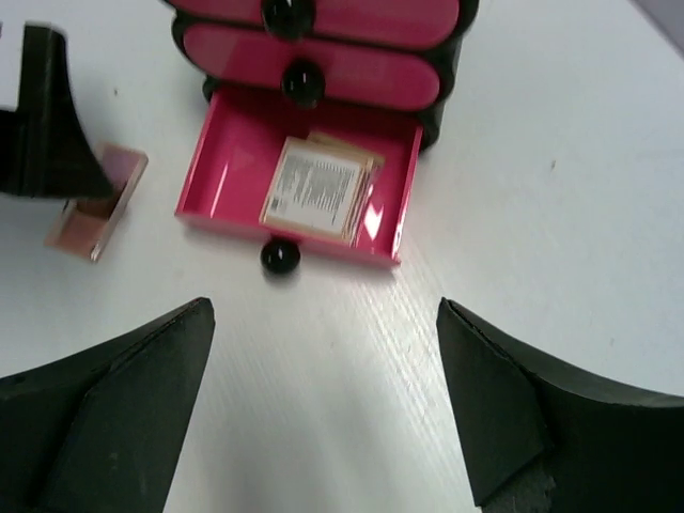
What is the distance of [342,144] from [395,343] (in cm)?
16.7

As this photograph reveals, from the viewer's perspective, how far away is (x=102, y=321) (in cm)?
33.4

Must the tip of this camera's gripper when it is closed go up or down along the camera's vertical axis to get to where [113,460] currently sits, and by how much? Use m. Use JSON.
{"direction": "down", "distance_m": 0.024}

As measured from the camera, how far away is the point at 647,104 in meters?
0.369

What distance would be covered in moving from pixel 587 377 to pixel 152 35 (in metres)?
0.481

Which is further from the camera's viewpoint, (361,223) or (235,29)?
(361,223)

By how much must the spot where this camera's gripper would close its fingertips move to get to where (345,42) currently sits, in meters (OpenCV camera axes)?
(0.008, -0.151, 0.105)

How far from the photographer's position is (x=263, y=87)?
31.7cm

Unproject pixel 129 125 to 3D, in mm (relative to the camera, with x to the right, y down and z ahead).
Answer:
(-198, -128, 386)

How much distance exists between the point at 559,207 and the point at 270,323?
255mm

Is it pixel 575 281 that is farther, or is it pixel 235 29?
pixel 575 281

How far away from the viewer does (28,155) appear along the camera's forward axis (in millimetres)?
244

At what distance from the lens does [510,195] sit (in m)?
0.352

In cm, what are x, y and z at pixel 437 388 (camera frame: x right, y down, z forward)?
(7.1, 9.3, 31.0)

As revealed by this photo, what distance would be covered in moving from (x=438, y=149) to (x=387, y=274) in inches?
4.83

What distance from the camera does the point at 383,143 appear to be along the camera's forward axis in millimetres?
353

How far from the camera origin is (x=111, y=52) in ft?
1.349

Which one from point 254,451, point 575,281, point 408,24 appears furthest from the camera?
point 575,281

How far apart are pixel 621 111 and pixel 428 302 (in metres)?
0.249

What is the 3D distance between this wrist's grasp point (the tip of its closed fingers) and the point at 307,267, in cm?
19.3

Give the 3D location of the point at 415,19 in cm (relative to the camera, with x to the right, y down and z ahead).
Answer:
(4.0, -13.3, 22.8)

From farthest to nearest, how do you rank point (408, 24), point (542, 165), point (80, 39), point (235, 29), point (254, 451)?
point (80, 39) → point (542, 165) → point (254, 451) → point (235, 29) → point (408, 24)

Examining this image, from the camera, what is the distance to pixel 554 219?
344 mm

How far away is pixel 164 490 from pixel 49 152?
0.237m

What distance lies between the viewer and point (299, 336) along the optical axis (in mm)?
325

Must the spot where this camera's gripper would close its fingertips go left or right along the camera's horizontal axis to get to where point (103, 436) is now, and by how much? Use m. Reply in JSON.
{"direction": "left", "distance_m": 0.041}

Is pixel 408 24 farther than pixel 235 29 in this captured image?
No
